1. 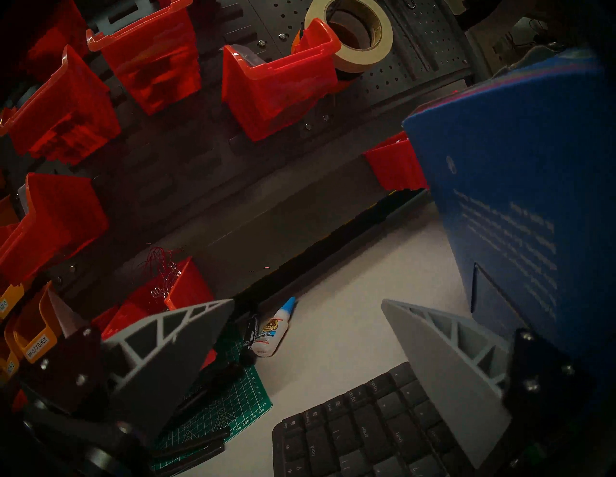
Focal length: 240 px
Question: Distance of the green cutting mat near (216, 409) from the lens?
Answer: around 0.249 metres

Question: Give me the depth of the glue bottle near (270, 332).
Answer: around 0.312 metres

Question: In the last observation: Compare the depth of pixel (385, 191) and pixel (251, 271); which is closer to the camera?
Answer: pixel (251, 271)

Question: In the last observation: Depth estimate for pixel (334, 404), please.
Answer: around 0.169 metres

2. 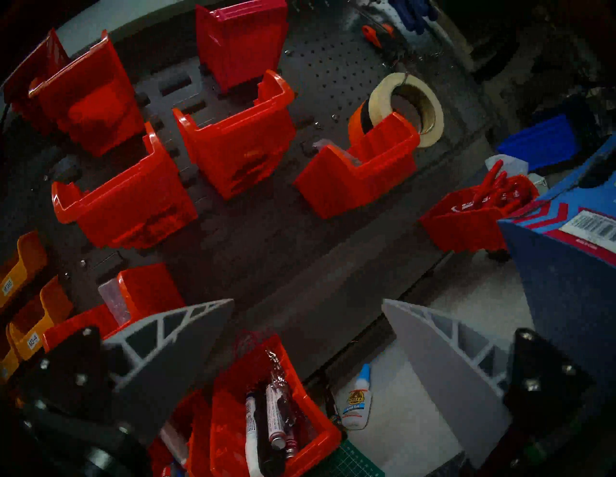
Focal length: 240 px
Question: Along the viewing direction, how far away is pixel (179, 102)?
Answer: around 0.328 metres

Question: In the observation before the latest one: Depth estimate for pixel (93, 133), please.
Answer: around 0.222 metres

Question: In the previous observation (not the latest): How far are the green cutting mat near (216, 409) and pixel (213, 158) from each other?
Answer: around 0.331 metres

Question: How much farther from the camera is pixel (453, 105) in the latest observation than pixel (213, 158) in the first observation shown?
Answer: 0.166 metres

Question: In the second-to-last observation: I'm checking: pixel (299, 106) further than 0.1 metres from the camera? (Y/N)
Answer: Y

